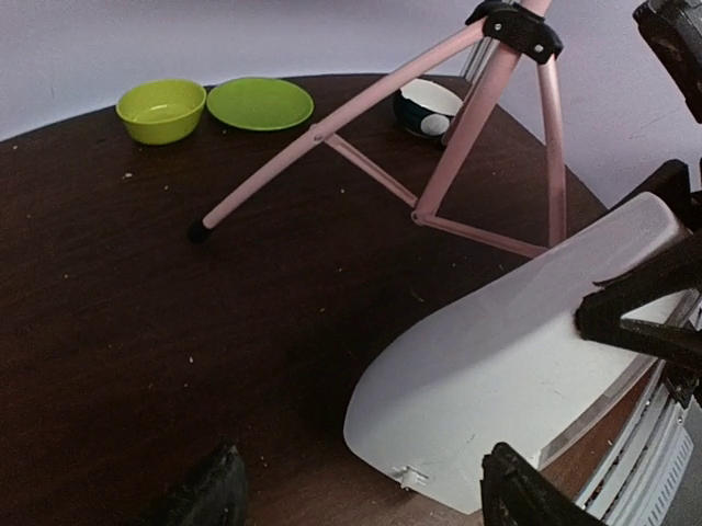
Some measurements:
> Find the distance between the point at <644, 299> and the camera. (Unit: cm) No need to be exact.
Approximately 10 cm.
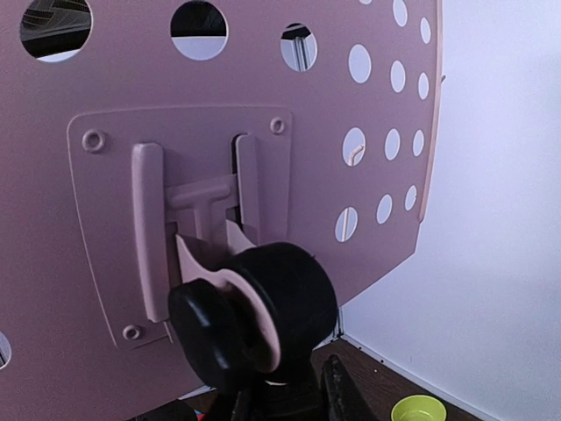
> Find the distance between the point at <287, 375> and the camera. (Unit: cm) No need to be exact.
Approximately 6 cm.
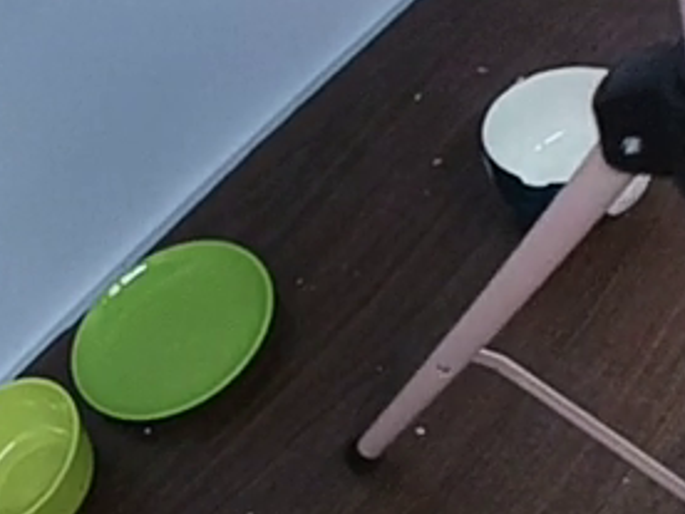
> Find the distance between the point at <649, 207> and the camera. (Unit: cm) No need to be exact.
Approximately 52 cm.
